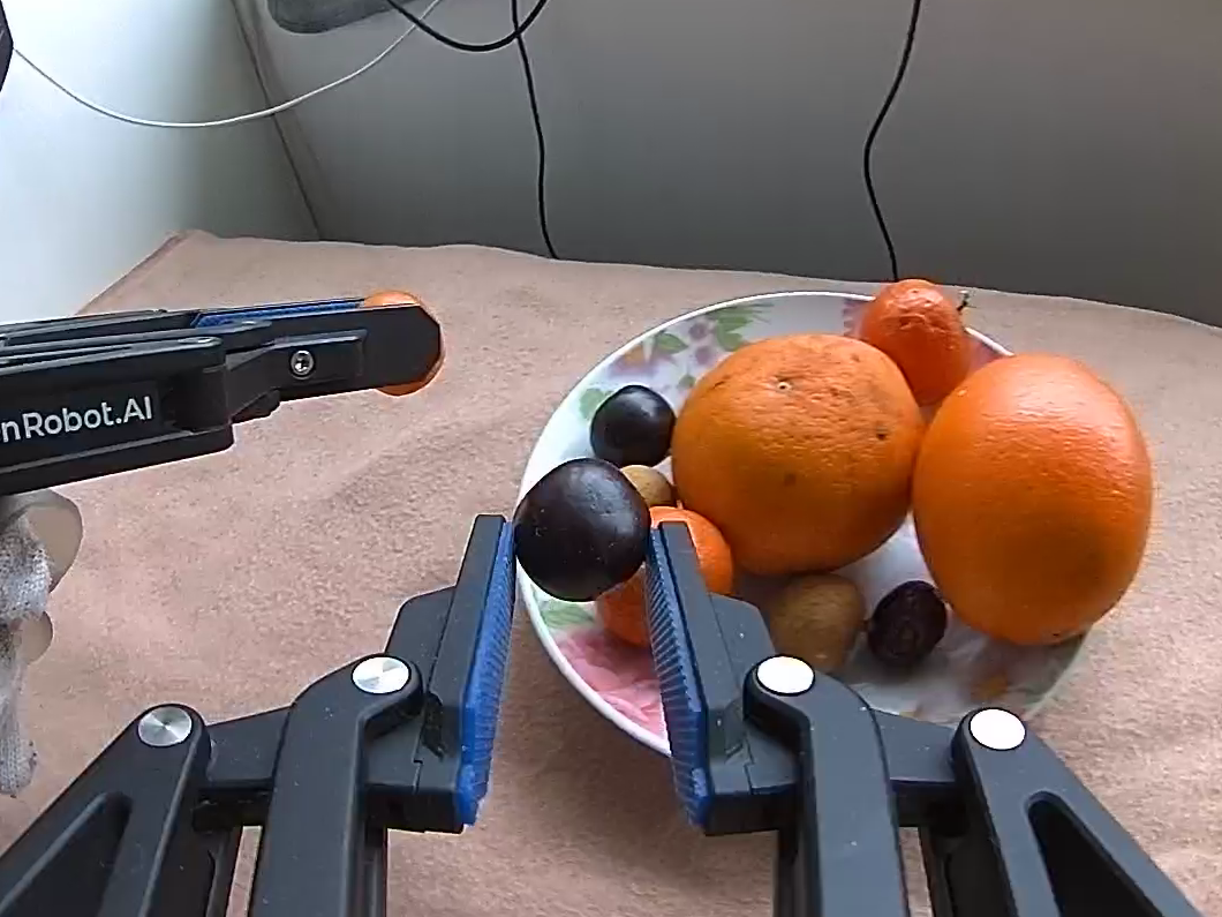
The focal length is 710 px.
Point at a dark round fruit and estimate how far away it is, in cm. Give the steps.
Location: (582, 525)
Endpoints: (528, 572), (634, 490)
Size in the image = sqrt((634 - 528)^2 + (572 - 490)^2) = 134 px
Real size: about 2.3 cm
Depth = focal length * real size / size in the image = 710 * 2.3 / 134 = 12.2 cm
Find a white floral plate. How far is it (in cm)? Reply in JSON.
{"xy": [973, 670], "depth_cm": 15.0}
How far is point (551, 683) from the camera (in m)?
0.19
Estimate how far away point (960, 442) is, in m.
0.15
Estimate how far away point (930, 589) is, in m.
0.17
